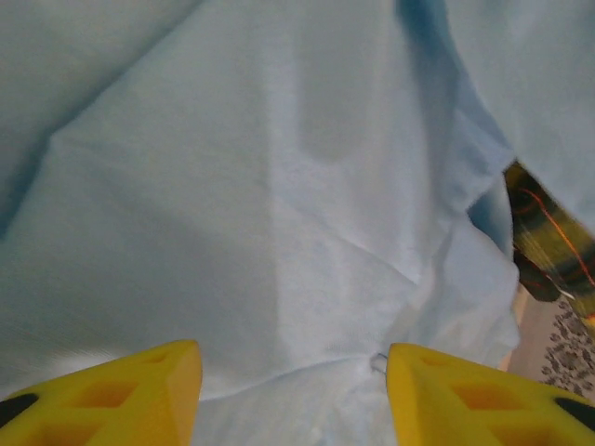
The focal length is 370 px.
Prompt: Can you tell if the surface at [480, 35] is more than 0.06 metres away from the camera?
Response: yes

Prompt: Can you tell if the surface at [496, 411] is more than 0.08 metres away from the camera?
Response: no

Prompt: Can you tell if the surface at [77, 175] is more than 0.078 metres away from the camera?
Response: yes

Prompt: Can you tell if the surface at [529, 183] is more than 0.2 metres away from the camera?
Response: yes

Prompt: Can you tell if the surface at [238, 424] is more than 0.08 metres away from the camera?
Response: yes

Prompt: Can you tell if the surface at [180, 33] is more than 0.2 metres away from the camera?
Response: no

